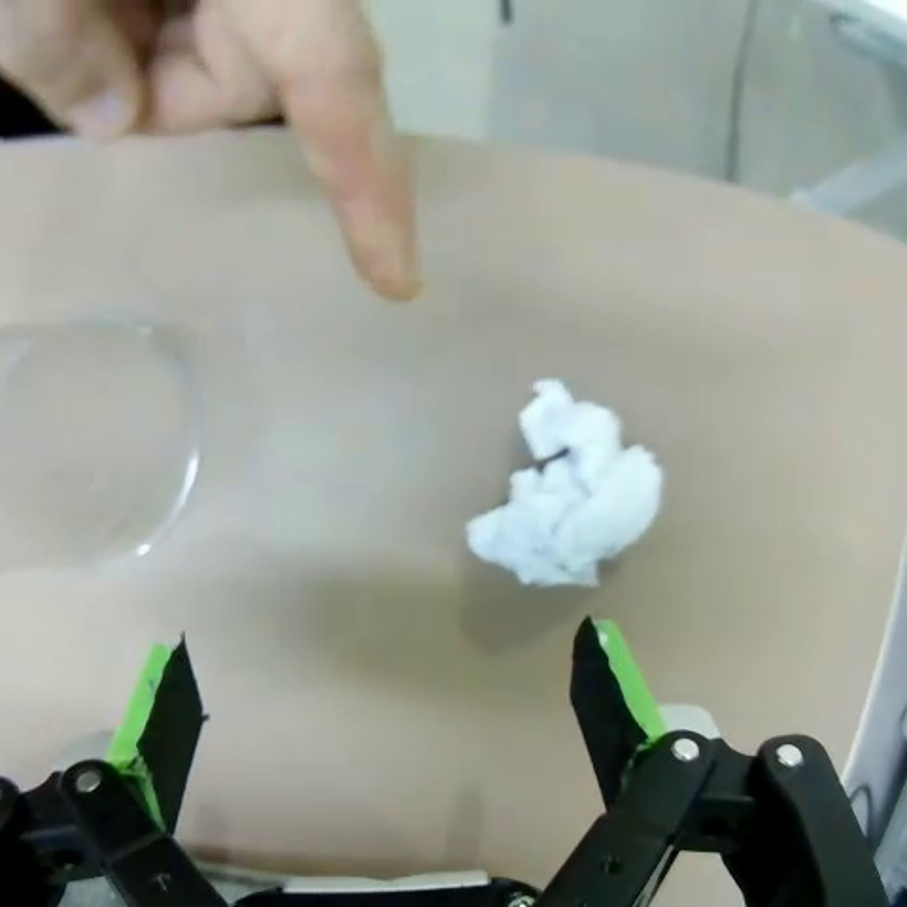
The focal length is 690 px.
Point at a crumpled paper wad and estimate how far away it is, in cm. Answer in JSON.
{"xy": [569, 486], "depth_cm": 18.8}
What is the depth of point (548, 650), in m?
0.224
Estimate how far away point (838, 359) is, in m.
0.208
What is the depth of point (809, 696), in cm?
21.5
